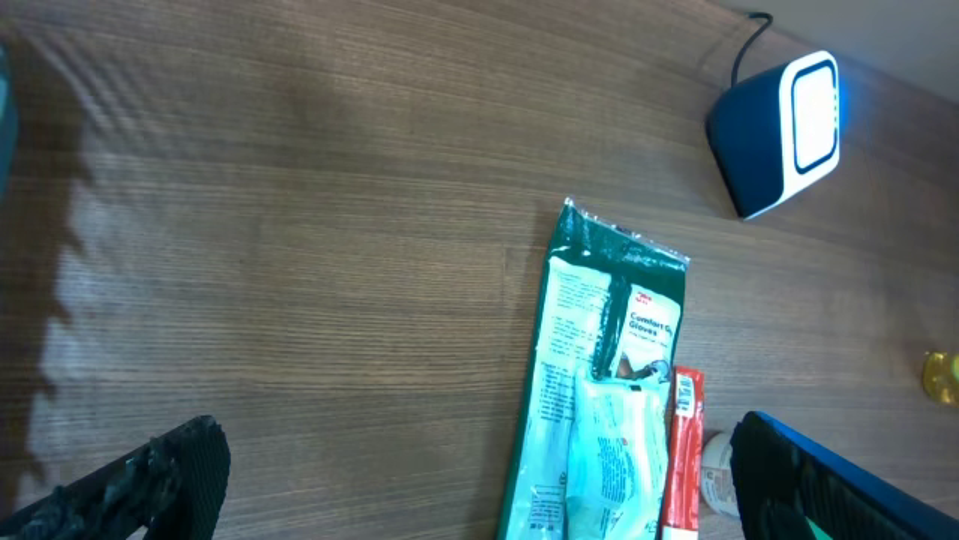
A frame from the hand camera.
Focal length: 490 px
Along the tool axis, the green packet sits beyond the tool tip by 262 mm.
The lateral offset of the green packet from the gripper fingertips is 102 mm right.
